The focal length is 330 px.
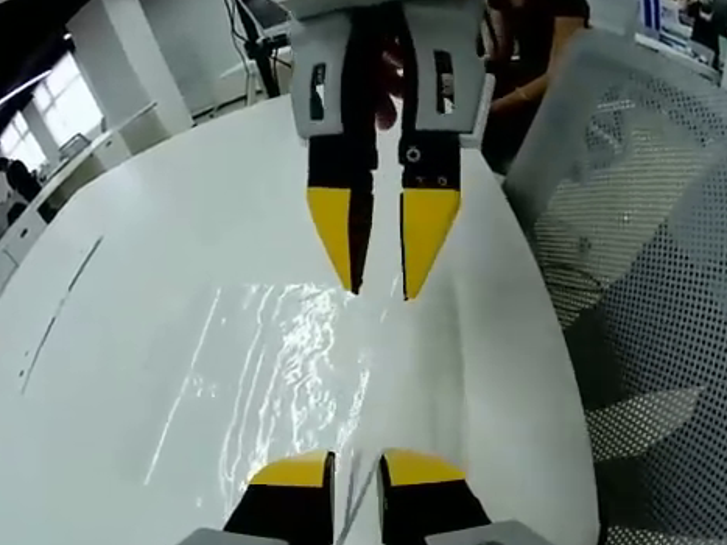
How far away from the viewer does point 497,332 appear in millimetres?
184

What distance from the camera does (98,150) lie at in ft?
6.796

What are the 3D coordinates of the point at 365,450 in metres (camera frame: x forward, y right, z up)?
(0.153, 0.001, -0.092)

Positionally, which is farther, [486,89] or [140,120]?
[140,120]

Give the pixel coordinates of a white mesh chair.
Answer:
(691, 282)

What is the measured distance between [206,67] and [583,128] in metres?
4.614

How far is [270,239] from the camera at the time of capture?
0.958 feet

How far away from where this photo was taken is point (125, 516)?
0.132 m

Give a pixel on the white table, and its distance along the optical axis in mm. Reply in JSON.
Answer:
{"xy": [108, 436], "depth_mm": 177}

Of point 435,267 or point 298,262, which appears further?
point 298,262

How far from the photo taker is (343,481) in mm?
143

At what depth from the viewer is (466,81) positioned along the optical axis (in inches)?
4.15

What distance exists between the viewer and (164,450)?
166mm

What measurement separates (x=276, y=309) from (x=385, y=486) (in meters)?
0.172

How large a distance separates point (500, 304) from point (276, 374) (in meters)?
0.149

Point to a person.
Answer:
[537, 17]

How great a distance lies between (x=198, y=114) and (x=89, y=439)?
15.633ft

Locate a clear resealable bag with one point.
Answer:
(287, 369)

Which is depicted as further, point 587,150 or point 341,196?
point 587,150

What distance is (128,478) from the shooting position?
0.498ft

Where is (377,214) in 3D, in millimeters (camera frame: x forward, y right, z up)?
(284, 12, 51)
